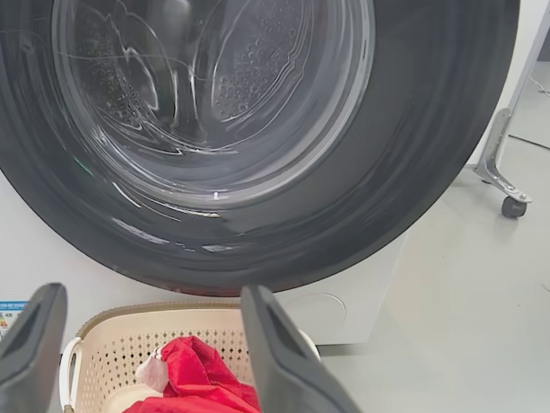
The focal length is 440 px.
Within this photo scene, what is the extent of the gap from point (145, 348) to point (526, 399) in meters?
0.549

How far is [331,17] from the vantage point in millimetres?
468

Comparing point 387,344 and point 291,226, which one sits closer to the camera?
point 291,226

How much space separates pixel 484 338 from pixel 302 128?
1.775 ft

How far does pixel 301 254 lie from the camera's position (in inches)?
18.83

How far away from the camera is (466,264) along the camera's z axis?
1.025 m

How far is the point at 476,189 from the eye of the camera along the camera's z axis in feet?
4.497

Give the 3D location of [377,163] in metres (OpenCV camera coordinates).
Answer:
(0.101, -0.043, 0.499)

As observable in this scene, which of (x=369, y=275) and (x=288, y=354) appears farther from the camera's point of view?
(x=369, y=275)

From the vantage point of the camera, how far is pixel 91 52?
439mm

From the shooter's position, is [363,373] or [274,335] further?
[363,373]

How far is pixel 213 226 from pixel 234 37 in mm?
205

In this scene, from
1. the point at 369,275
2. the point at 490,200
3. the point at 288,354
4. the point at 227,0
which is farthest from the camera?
the point at 490,200

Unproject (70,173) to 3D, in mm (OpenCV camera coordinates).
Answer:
(-216, -35, 444)

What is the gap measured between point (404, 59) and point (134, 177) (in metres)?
0.294

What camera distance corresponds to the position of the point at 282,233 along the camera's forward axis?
499 millimetres

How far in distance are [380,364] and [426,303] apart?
0.202 metres

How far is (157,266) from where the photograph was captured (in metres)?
0.471

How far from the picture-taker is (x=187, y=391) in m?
0.438

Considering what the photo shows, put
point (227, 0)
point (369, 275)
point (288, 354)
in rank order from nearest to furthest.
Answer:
point (288, 354), point (227, 0), point (369, 275)

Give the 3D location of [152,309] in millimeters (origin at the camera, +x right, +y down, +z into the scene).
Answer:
(-158, 137, 562)

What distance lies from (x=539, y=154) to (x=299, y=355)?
5.940 ft

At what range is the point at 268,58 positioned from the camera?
1.618ft
